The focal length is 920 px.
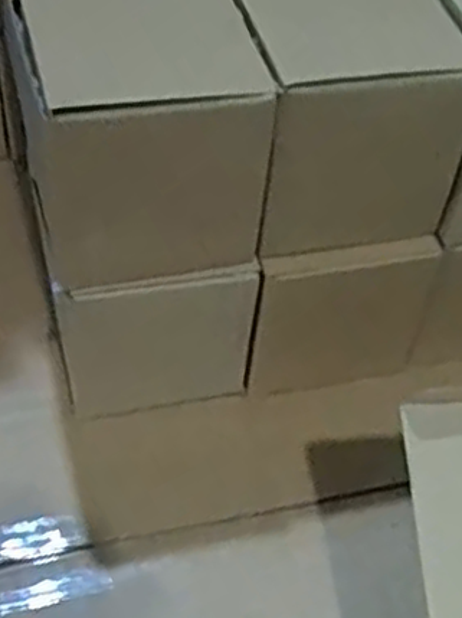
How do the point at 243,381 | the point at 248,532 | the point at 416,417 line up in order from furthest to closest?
the point at 243,381 > the point at 248,532 > the point at 416,417

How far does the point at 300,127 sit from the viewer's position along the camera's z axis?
0.378m

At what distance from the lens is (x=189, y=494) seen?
0.456 metres

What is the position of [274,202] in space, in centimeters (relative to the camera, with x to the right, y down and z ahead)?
(1.9, -4.7, 40.7)

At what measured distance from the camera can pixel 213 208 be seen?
402mm

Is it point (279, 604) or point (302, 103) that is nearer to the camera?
point (302, 103)

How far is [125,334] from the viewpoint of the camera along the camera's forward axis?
0.441 meters

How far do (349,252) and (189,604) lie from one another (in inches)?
7.09

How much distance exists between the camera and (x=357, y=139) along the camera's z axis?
39.3cm

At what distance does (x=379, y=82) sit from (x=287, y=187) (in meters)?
0.060

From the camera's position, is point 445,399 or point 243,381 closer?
point 445,399

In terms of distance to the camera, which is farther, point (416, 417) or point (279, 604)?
point (279, 604)

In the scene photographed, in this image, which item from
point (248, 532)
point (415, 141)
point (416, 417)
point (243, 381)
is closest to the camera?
point (416, 417)

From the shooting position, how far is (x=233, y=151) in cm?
38.0

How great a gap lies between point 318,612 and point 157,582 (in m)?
0.075

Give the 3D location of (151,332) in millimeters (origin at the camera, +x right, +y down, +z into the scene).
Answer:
(-38, 11, 446)

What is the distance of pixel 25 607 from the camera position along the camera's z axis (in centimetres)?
41.0

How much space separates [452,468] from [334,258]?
11.2 centimetres

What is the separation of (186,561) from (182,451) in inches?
2.38

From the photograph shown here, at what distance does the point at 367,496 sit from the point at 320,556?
0.142ft

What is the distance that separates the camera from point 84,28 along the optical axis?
1.464ft

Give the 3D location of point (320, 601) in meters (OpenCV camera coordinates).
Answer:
(0.041, 0.134, 0.421)

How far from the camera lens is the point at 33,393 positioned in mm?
479
